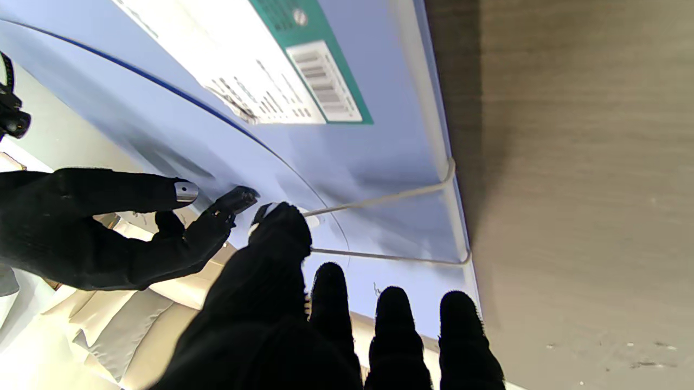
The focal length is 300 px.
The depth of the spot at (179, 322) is 27.8in.
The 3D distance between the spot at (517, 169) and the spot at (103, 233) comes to 8.6in.
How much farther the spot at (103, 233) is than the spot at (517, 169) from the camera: 2.2in.
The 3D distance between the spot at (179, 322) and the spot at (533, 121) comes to 32.1in.
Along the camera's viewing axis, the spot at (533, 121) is 3.9in out.
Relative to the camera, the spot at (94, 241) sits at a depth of 6.5in.
